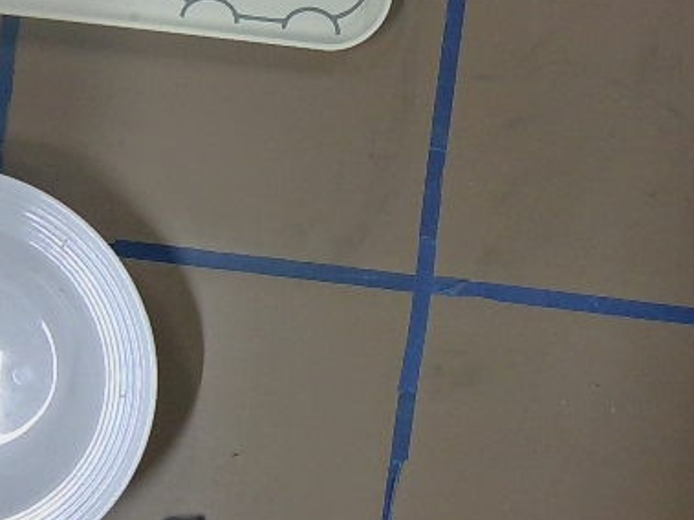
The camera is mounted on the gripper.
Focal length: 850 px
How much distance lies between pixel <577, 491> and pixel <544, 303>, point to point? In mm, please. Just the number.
112
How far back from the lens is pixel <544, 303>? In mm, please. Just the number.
483
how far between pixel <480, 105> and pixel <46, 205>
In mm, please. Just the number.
240
